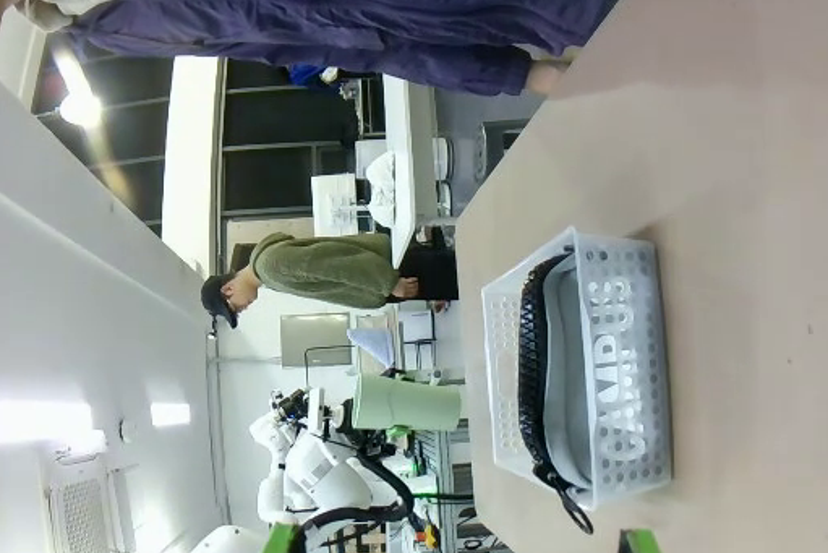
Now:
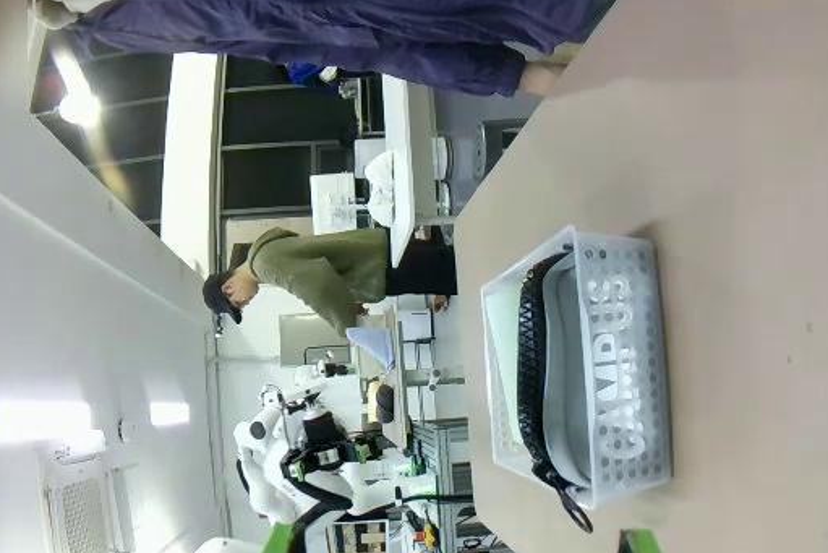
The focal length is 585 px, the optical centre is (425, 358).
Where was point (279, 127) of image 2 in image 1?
[280, 128]
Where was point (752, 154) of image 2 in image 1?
[753, 156]
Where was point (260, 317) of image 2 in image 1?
[261, 318]
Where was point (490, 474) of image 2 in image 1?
[490, 475]
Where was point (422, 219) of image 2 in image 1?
[423, 220]
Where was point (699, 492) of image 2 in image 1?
[699, 493]
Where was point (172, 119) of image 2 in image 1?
[173, 120]
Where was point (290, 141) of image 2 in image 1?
[291, 142]
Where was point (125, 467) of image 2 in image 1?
[126, 468]
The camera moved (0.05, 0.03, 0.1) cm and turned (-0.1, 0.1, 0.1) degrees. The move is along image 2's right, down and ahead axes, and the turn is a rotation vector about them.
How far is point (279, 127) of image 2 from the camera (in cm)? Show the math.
In image 1: (280, 128)
Lens distortion: too large to triangulate
Estimated depth ~ 550.8 cm
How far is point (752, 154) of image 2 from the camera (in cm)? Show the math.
In image 1: (753, 156)
Lens distortion: too large to triangulate
Estimated depth ~ 30.3 cm
